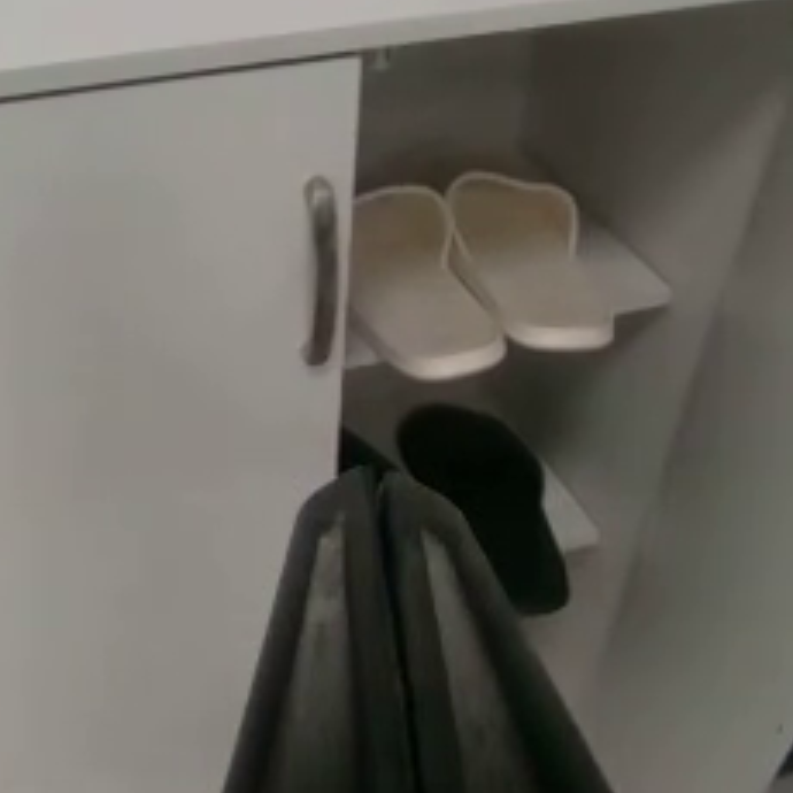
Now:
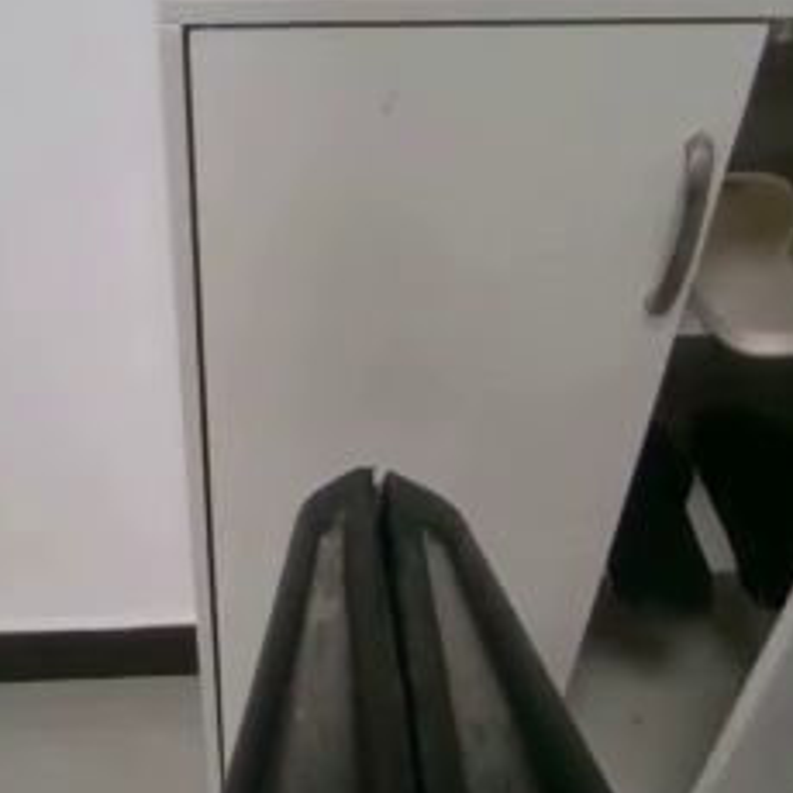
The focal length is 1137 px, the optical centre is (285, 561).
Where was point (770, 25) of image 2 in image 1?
[363, 57]
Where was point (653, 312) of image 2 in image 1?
[312, 361]
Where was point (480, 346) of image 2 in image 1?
[138, 427]
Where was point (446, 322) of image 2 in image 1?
[93, 409]
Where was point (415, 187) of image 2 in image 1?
[18, 277]
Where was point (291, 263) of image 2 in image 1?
out of view
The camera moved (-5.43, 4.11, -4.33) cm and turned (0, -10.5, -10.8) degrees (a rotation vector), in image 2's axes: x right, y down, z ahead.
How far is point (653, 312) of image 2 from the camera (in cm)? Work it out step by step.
Match in image 1: (312, 361)
Lens distortion: small
With the camera's turn undone = (312, 361) rotated by (0, 10.5, 10.8) degrees = (561, 385)
Shift in x = 561 - 653 = -92 px
Pixels from centre = 561 - 285 = 276 px
Depth = (focal length × move right - pixels from centre × move ahead) / shift = (1137 × (-5.43) - 276 × (-4.33)) / (-92) = (-6173.91 - (-1195.08)) / (-92) = -4978.83 / (-92) = 54.1 cm
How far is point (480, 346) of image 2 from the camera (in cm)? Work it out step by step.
Match in image 1: (138, 427)
Lens distortion: small
With the camera's turn undone = (138, 427) rotated by (0, 10.5, 10.8) degrees = (374, 422)
Shift in x = 374 - 480 = -106 px
Pixels from centre = 374 - 285 = 89 px
Depth = (focal length × move right - pixels from centre × move ahead) / shift = (1137 × (-5.43) - 89 × (-4.33)) / (-106) = (-6173.91 - (-385.37)) / (-106) = -5788.54 / (-106) = 54.6 cm
